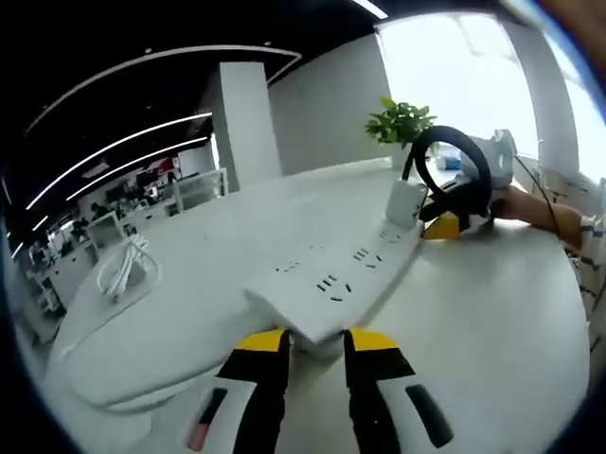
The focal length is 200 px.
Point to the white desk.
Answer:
(492, 312)

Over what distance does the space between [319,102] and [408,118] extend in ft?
7.629

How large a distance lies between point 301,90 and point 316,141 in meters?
0.943

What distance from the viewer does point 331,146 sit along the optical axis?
8.926 feet

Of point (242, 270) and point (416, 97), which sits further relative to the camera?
point (416, 97)

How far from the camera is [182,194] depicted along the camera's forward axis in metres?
1.239

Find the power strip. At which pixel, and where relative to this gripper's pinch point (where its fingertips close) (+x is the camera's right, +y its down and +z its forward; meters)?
[333,284], offset (0.018, -0.017, 0.011)

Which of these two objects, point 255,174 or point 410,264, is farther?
point 255,174

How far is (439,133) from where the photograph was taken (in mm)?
146

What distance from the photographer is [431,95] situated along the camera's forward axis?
4.779 ft

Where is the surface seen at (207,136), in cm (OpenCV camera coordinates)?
(-258.6, -247.1, 408.9)

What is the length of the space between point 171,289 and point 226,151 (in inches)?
108.14

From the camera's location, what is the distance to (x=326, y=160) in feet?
9.551

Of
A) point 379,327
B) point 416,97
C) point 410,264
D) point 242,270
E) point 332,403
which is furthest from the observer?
point 416,97

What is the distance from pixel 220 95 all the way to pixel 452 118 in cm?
285.5

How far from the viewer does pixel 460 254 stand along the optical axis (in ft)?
0.588

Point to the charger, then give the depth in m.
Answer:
[405, 202], 0.193 m

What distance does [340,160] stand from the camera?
2.733 m

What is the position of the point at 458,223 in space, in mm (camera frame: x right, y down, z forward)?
(177, -14, 193)

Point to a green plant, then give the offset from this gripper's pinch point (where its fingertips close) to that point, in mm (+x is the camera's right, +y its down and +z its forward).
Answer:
(401,123), offset (407, -555, 610)

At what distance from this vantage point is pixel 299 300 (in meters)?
0.122
